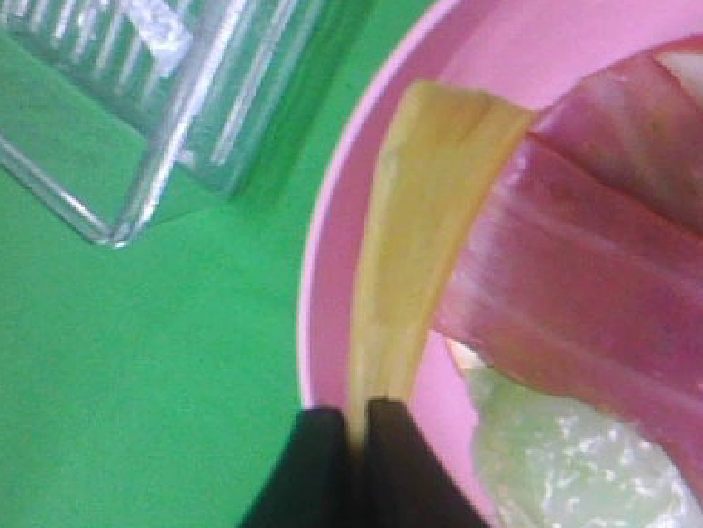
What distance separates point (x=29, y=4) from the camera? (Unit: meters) 0.306 m
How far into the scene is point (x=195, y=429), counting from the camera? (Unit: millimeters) 294 mm
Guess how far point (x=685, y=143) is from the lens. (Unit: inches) 6.9 in
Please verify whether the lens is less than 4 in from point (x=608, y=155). no
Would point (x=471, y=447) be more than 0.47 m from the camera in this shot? no
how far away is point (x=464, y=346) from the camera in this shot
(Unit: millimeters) 206 mm
